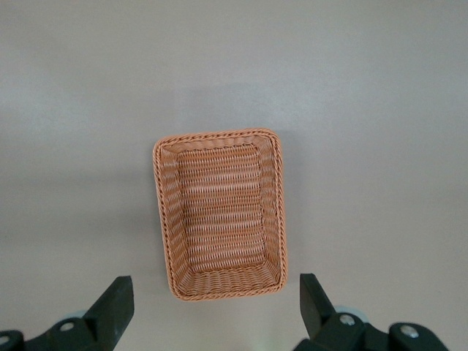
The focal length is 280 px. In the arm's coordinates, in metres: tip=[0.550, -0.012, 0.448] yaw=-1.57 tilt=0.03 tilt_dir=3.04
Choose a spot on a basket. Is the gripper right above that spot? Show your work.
Basket: at (218, 179)
Going straight down, the gripper lands at: (229, 175)
Offset right in the image ≈ -0.023 m
Offset up in the image ≈ -0.008 m
Image right, in the arm's axes = (cos(yaw), sin(yaw)) = (cos(-1.57), sin(-1.57)) = (0.001, -1.000)
Image up, in the arm's axes = (-sin(yaw), cos(yaw)) = (1.000, 0.001)
Move = offset right * image right + offset up * image up = -0.023 * (0.001, -1.000) + (-0.008) * (1.000, 0.001) = (-0.008, 0.023) m
New position = tip + move = (0.550, -0.012) + (-0.008, 0.023) = (0.542, 0.011) m
Distance to move = sqrt((-0.008)^2 + 0.023^2) = 0.024 m
Lined up (within 0.02 m)? 0.024 >= 0.02, so no
